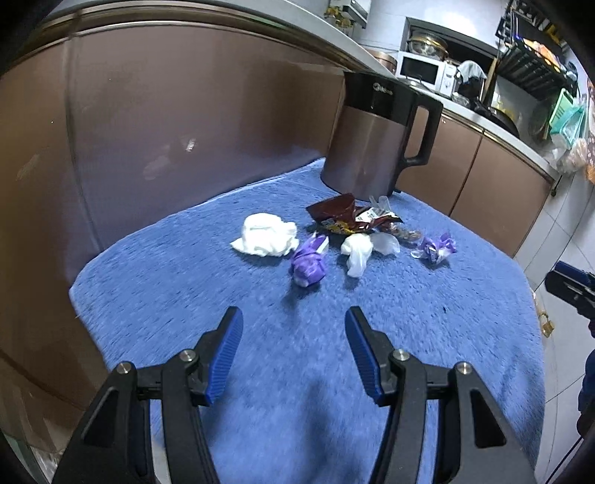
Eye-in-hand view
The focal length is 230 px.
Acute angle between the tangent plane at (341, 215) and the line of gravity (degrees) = 5
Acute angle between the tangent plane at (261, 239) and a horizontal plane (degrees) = 16
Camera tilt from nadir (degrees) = 52
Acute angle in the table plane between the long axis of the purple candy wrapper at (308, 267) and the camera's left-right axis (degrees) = 79
